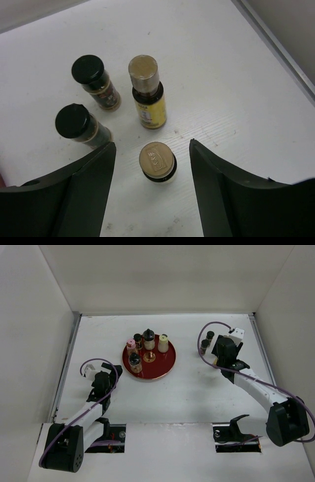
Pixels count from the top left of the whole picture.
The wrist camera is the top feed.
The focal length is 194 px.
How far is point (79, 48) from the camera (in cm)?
37.7
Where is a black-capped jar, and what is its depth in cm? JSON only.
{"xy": [73, 121], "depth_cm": 21.8}
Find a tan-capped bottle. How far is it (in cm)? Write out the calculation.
Location: (157, 161)
Edge pixels: (142, 171), (172, 152)
Size in pixels = √((172 - 142)² + (171 - 152)²) = 36 px
Actual size ≈ 2.8 cm
Depth = focal length · actual size / size in pixels = 194 · 2.8 / 36 = 15.1 cm
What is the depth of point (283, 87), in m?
0.33
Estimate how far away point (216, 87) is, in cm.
33.8
